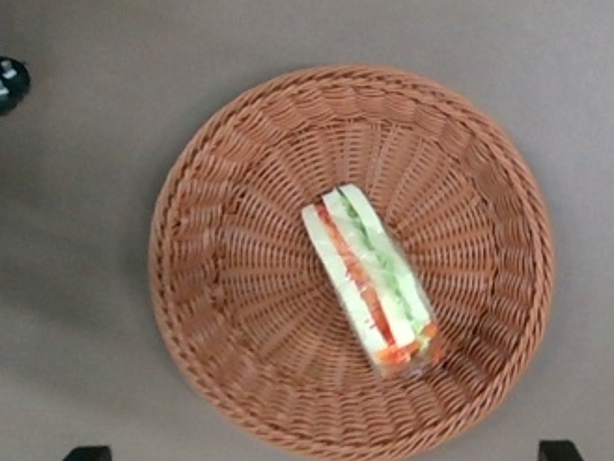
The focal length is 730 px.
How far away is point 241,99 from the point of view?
1.692 feet

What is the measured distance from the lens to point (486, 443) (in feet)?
1.941

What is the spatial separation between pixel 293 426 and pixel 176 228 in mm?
172

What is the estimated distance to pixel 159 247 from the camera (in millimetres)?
540

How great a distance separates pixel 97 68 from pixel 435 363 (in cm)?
34.6

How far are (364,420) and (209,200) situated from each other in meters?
0.206

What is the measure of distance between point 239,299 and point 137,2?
0.784 ft

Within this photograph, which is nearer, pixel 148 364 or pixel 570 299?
pixel 570 299

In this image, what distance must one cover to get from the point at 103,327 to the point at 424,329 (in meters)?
0.288

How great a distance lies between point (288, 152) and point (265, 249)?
0.077 m

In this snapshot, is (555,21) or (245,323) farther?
(245,323)

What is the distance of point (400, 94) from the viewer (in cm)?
50.2

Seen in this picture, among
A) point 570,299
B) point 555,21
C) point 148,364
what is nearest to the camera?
point 555,21

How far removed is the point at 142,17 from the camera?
56.9 cm

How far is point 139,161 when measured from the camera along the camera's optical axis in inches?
23.16

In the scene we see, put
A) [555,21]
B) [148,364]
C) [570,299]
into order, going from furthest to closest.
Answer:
[148,364] > [570,299] > [555,21]

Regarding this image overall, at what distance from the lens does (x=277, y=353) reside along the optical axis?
0.584 meters

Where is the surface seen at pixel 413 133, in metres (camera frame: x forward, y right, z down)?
(0.543, 0.081, -0.074)

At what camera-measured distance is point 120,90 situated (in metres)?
0.581

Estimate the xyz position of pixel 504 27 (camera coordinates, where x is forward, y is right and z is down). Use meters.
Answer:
(0.533, 0.150, -0.155)

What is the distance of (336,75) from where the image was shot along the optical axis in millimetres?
506

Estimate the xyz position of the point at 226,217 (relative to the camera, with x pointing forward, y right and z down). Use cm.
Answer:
(57.1, -5.9, -1.0)

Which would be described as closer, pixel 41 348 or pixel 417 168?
pixel 417 168
